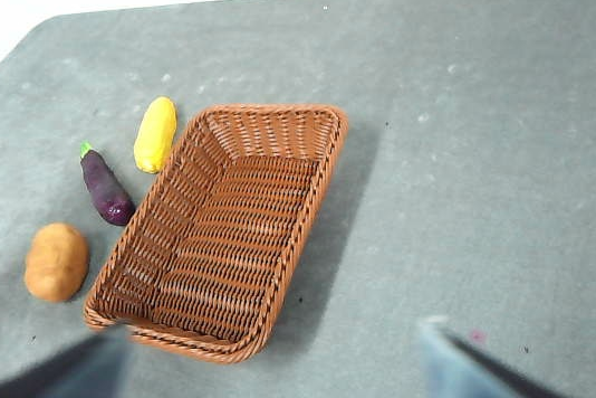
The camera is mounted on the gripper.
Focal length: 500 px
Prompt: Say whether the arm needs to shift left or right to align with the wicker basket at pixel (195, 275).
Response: left

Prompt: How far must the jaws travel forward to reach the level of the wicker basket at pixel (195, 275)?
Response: 368 mm

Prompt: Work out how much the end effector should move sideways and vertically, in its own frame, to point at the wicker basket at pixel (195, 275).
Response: 93 mm left; 156 mm down

